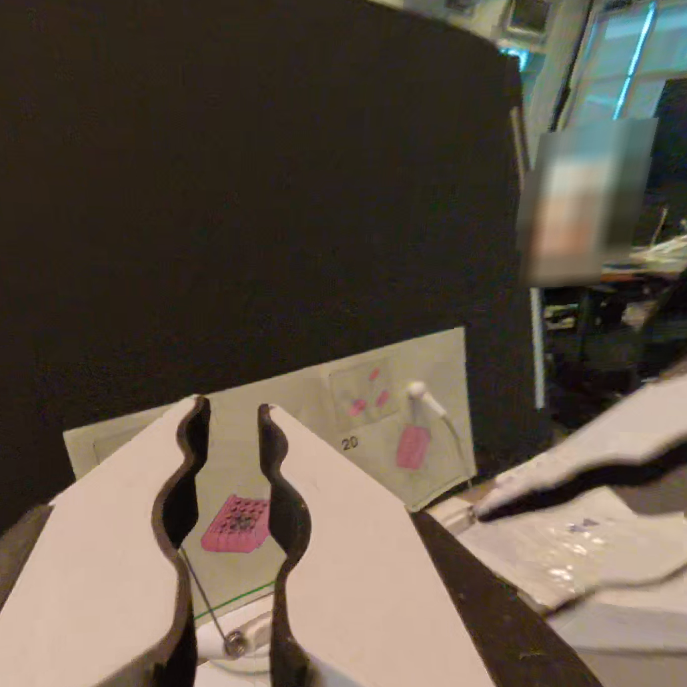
distance from camera to point (620, 324), in m? Reply in plain English. Answer: Somewhere near 2.511 m.
distance from camera to point (489, 207), in m? Reply in plain English. Answer: Somewhere near 0.413 m.
distance from camera to point (20, 87), in m? Reply in plain English. Answer: Somewhere near 0.205 m.
